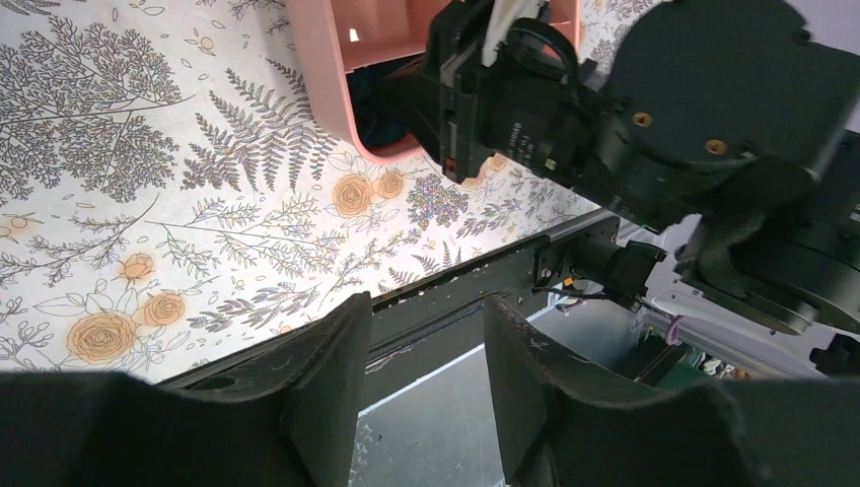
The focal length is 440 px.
[INFO] the pink tray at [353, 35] depth value: 34.3 centimeters
[INFO] hand lateral shift for the pink tray: 6.1 centimeters to the left
